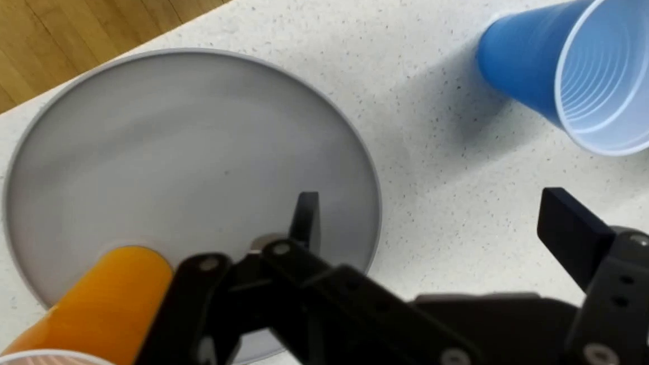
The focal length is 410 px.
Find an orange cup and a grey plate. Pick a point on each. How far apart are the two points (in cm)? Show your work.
Orange cup: at (96, 323), depth ≈ 22.6 cm
Grey plate: at (176, 148), depth ≈ 29.4 cm
Offset across the image ≈ 9.9 cm
Depth offset = 29.4 − 22.6 = 6.8 cm
Straight-line distance = √(offset across the image² + depth offset²) = √(9.9² + 6.8²) = 12.0 cm
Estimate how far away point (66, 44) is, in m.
1.01
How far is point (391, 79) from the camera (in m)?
0.31
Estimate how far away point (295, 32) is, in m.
0.29
